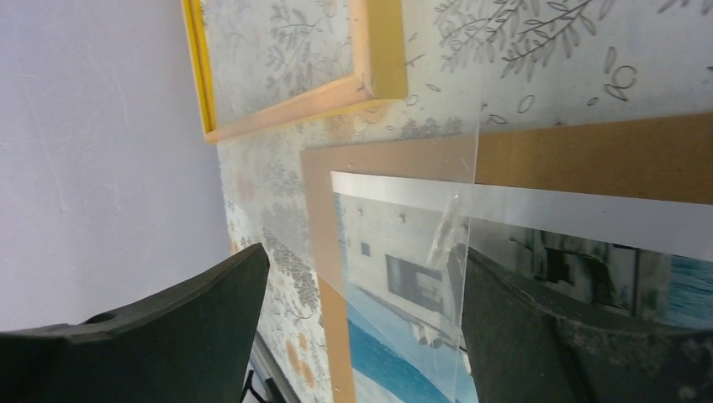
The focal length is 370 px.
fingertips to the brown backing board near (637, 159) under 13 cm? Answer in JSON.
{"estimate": true}
